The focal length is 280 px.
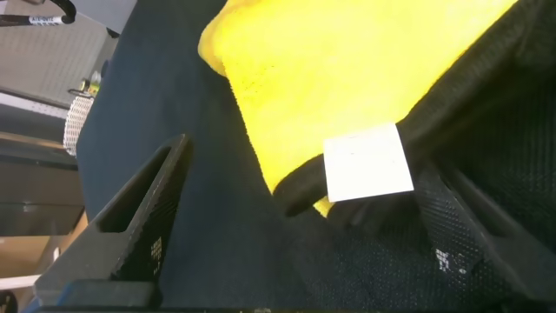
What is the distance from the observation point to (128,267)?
0.070 m

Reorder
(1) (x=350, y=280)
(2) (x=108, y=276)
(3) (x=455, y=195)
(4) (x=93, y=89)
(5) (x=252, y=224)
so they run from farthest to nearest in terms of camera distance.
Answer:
1. (4) (x=93, y=89)
2. (5) (x=252, y=224)
3. (1) (x=350, y=280)
4. (3) (x=455, y=195)
5. (2) (x=108, y=276)

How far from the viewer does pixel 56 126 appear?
6.766 feet

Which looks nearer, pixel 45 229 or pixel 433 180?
pixel 433 180

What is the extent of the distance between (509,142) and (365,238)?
0.218 ft

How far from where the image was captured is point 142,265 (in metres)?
0.078

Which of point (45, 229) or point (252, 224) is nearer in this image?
point (252, 224)

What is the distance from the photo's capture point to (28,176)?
1809 millimetres

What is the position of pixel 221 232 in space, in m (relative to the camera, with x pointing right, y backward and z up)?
(-0.036, -0.186, -0.048)

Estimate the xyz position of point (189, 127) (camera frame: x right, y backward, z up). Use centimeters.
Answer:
(-7.1, -23.1, 2.6)

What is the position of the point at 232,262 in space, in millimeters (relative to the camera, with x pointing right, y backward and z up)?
(-27, -175, -64)

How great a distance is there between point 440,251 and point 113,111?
37.1cm

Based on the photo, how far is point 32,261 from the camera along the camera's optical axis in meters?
2.136

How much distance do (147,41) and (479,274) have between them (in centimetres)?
35.4

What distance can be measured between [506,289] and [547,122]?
65 millimetres

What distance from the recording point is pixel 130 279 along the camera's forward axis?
0.071 m

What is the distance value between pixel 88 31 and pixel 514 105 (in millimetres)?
2456

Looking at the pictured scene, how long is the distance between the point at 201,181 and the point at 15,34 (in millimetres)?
2296

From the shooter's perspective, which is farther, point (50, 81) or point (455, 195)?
point (50, 81)

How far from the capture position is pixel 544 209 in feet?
0.301

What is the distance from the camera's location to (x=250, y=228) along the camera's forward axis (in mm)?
170

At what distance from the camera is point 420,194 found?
0.105 meters

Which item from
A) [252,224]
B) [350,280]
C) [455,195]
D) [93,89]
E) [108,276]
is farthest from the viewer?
[93,89]
